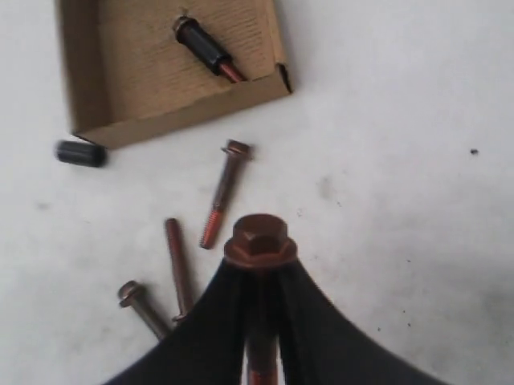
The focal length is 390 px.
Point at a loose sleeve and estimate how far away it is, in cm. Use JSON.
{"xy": [81, 151], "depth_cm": 27.6}
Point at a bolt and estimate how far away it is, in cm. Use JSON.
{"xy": [260, 245], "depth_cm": 10.5}
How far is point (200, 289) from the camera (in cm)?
24.6
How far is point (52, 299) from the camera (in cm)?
27.4
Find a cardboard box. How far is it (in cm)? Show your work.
Location: (81, 81)
Endpoints: (66, 77), (284, 50)
Apparent size = √((284 − 66)² + (77 − 50)²) = 220 px
Real size ≈ 14.8 cm
Depth = focal length × real size ÷ apparent size = 390 × 14.8 ÷ 220 = 26.2 cm
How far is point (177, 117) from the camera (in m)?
0.255
